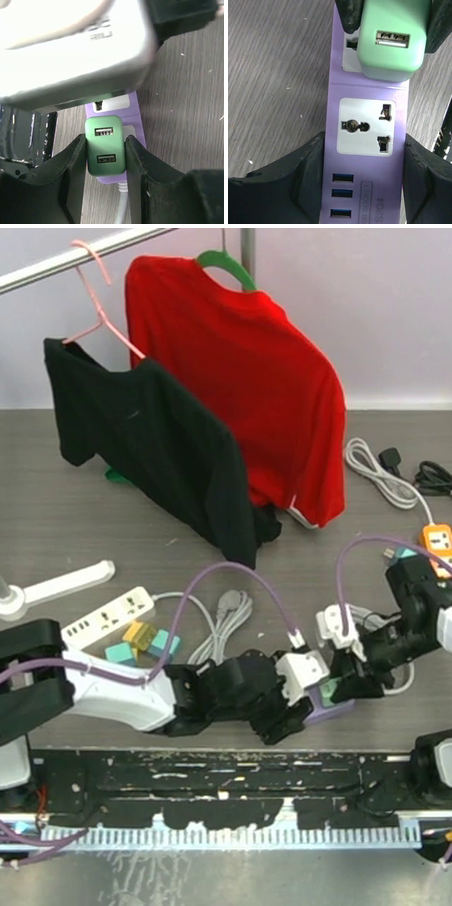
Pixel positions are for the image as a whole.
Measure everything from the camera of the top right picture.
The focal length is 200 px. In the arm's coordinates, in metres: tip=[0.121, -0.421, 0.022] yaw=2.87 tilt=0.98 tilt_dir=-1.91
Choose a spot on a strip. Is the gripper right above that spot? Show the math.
Strip: at (366, 91)
Going straight down, the gripper lands at: (362, 137)
Offset right in the picture ≈ 0.000 m
Offset up in the picture ≈ 0.028 m
Picture right, in the arm's axes = (cos(yaw), sin(yaw)) = (cos(2.87), sin(2.87)) = (-0.963, 0.268)
Picture up, in the arm's axes = (-sin(yaw), cos(yaw)) = (-0.268, -0.963)
Move = offset right · picture right + offset up · picture up = 0.000 · (-0.963, 0.268) + 0.028 · (-0.268, -0.963) = (-0.008, -0.027) m
New position = tip + move = (0.121, -0.421) + (-0.008, -0.027) = (0.113, -0.448) m
Distance to move = √((-0.008)² + (-0.027)²) = 0.028 m
Lined up (within 0.02 m)? 0.028 ≥ 0.02, so no
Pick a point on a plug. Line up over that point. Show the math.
Plug: at (392, 51)
Going straight down, the gripper lands at: (362, 137)
Offset right in the picture ≈ 0.003 m
Offset up in the picture ≈ 0.033 m
Picture right, in the arm's axes = (cos(yaw), sin(yaw)) = (cos(2.87), sin(2.87)) = (-0.963, 0.268)
Picture up, in the arm's axes = (-sin(yaw), cos(yaw)) = (-0.268, -0.963)
Move = offset right · picture right + offset up · picture up = 0.003 · (-0.963, 0.268) + 0.033 · (-0.268, -0.963) = (-0.012, -0.031) m
New position = tip + move = (0.121, -0.421) + (-0.012, -0.031) = (0.109, -0.452) m
Distance to move = √((-0.012)² + (-0.031)²) = 0.033 m
Lined up before moving (within 0.02 m)? 0.033 ≥ 0.02, so no
